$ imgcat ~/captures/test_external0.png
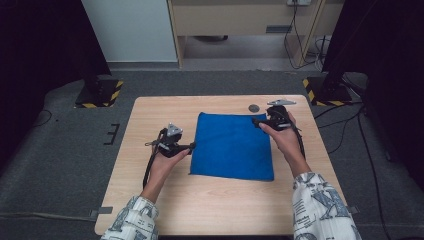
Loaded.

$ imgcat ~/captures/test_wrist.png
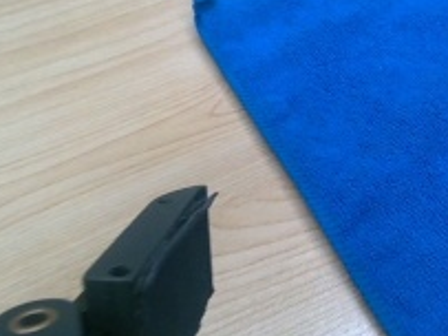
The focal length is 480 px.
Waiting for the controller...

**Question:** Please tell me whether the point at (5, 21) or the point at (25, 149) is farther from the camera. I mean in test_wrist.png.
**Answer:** That's the point at (5, 21).

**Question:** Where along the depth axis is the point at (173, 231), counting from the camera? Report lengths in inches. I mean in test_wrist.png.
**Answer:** It's roughly 3.3 in from the lens.

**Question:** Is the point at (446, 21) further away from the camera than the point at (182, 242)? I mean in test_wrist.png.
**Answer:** Yes

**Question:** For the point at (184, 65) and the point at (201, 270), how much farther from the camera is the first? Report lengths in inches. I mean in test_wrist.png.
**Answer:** Close to 5.6 in.

